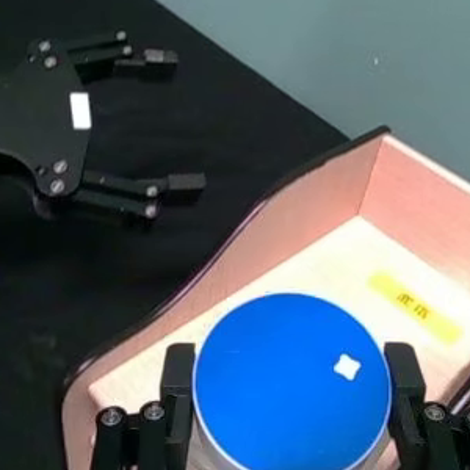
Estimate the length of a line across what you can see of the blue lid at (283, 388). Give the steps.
Actual size: about 4.8 cm
Edges: (195, 388), (389, 388)
Apparent size = 389 - 195 = 194 px
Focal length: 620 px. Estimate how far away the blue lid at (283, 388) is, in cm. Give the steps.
Distance = focal length * actual size / apparent size = 620 * 4.8 / 194 = 15.3 cm
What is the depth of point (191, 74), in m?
0.62
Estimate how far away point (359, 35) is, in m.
0.52
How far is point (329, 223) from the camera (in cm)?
32.1
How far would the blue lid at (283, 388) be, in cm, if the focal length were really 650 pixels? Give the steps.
Distance = focal length * actual size / apparent size = 650 * 4.8 / 194 = 16.1 cm
